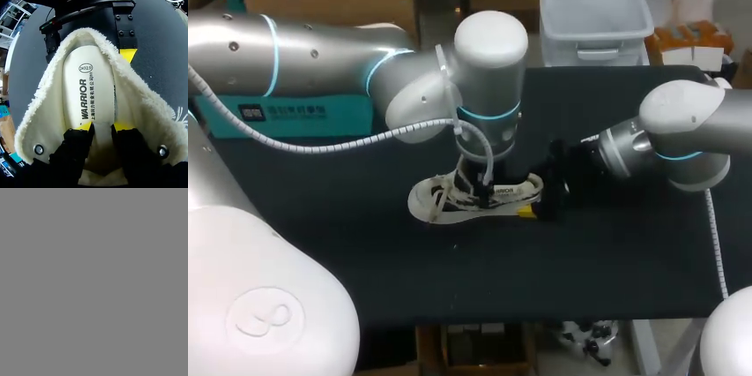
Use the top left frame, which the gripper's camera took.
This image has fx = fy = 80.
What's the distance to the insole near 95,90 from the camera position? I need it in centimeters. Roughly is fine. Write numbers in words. ten centimetres
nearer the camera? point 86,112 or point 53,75 point 53,75
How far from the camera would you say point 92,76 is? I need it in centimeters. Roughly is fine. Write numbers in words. ten centimetres
